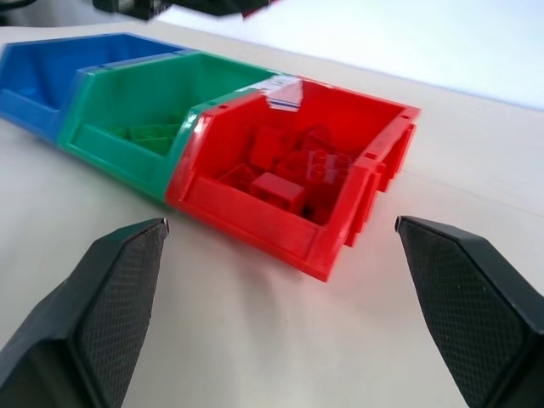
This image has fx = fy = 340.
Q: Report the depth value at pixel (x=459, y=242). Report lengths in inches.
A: About 2.9 inches from the camera.
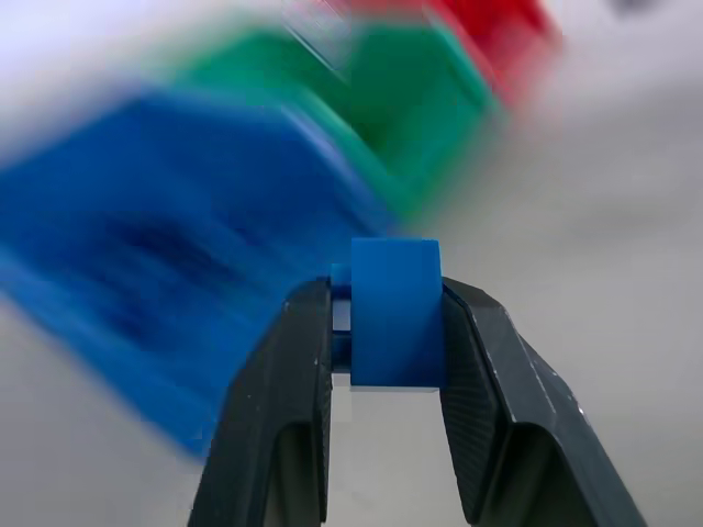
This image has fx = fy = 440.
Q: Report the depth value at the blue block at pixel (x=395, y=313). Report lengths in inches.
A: About 3.3 inches from the camera.
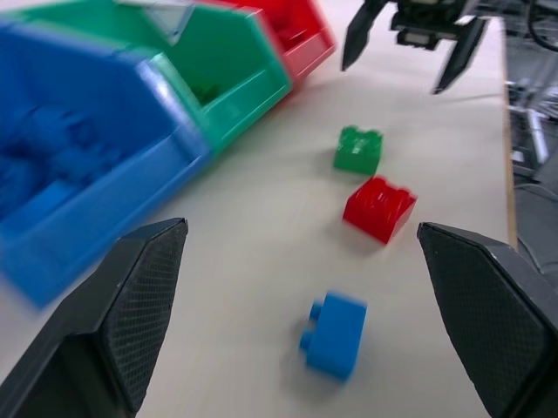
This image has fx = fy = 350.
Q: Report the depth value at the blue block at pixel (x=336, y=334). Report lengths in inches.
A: About 6.0 inches from the camera.
